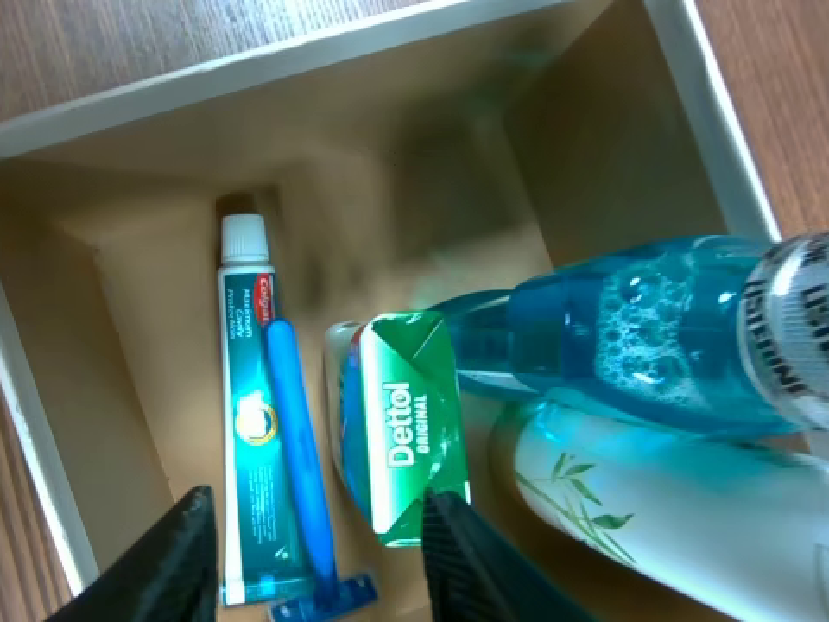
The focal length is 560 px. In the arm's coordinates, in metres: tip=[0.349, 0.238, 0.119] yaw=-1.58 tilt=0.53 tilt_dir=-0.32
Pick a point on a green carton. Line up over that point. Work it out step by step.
Green carton: at (411, 424)
Spot straight below the gripper: (282, 426)
Error right in the picture ≈ 0.025 m
Error up in the picture ≈ 0.010 m
Picture right, in the arm's axes = (cos(yaw), sin(yaw)) = (cos(-1.58), sin(-1.58)) = (-0.009, -1.000)
Picture up, in the arm's axes = (-sin(yaw), cos(yaw)) = (1.000, -0.009)
Move = error right × picture right + error up × picture up = 0.025 × (-0.009, -1.000) + 0.010 × (1.000, -0.009) = (0.010, -0.025) m
New position = tip + move = (0.349, 0.238) + (0.010, -0.025) = (0.359, 0.213) m
Length of the move = √(0.010² + (-0.025)²) = 0.027 m
Lined up before the move (within 0.02 m)? 0.027 ≥ 0.02, so no
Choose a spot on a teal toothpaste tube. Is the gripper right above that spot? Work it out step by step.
Teal toothpaste tube: at (244, 415)
Spot straight below the gripper: (282, 426)
Error right in the picture ≈ -0.014 m
Error up in the picture ≈ 0.005 m
Picture right, in the arm's axes = (cos(yaw), sin(yaw)) = (cos(-1.58), sin(-1.58)) = (-0.009, -1.000)
Picture up, in the arm's axes = (-sin(yaw), cos(yaw)) = (1.000, -0.009)
Move = error right × picture right + error up × picture up = -0.014 × (-0.009, -1.000) + 0.005 × (1.000, -0.009) = (0.005, 0.014) m
New position = tip + move = (0.349, 0.238) + (0.005, 0.014) = (0.354, 0.252) m
Length of the move = √(0.005² + 0.014²) = 0.015 m
Lined up (within 0.02 m)? 0.015 < 0.02, so yes
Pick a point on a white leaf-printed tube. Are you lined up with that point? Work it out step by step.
White leaf-printed tube: at (653, 501)
Spot straight below the gripper: (282, 426)
Error right in the picture ≈ 0.077 m
Error up in the picture ≈ -0.006 m
Picture right, in the arm's axes = (cos(yaw), sin(yaw)) = (cos(-1.58), sin(-1.58)) = (-0.009, -1.000)
Picture up, in the arm's axes = (-sin(yaw), cos(yaw)) = (1.000, -0.009)
Move = error right × picture right + error up × picture up = 0.077 × (-0.009, -1.000) + (-0.006) × (1.000, -0.009) = (-0.007, -0.077) m
New position = tip + move = (0.349, 0.238) + (-0.007, -0.077) = (0.342, 0.161) m
Length of the move = √((-0.007)² + (-0.077)²) = 0.077 m
Lined up (within 0.02 m)? 0.077 ≥ 0.02, so no
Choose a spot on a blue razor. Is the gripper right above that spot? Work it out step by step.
Blue razor: at (297, 458)
Spot straight below the gripper: (282, 426)
Error right in the picture ≈ 0.005 m
Error up in the picture ≈ -0.011 m
Picture right, in the arm's axes = (cos(yaw), sin(yaw)) = (cos(-1.58), sin(-1.58)) = (-0.009, -1.000)
Picture up, in the arm's axes = (-sin(yaw), cos(yaw)) = (1.000, -0.009)
Move = error right × picture right + error up × picture up = 0.005 × (-0.009, -1.000) + (-0.011) × (1.000, -0.009) = (-0.011, -0.005) m
New position = tip + move = (0.349, 0.238) + (-0.011, -0.005) = (0.338, 0.233) m
Length of the move = √((-0.011)² + (-0.005)²) = 0.012 m
Lined up (within 0.02 m)? 0.012 < 0.02, so yes
